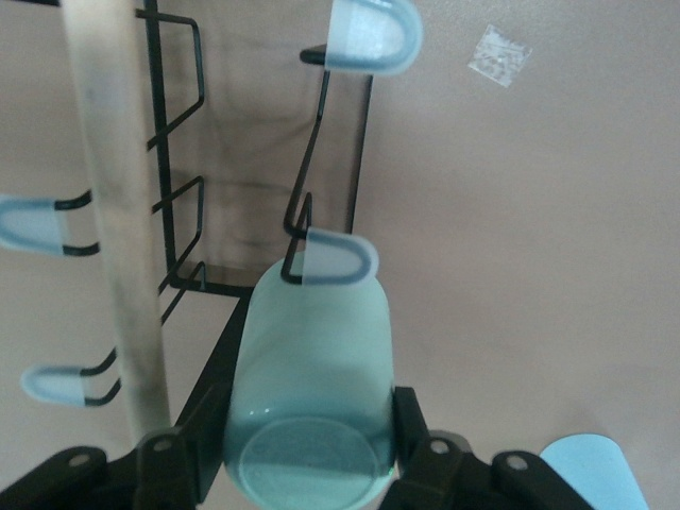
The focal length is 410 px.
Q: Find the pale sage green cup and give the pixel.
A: (309, 397)
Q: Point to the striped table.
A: No striped table in view, so I can't say.
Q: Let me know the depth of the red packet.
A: This photo doesn't show any red packet.
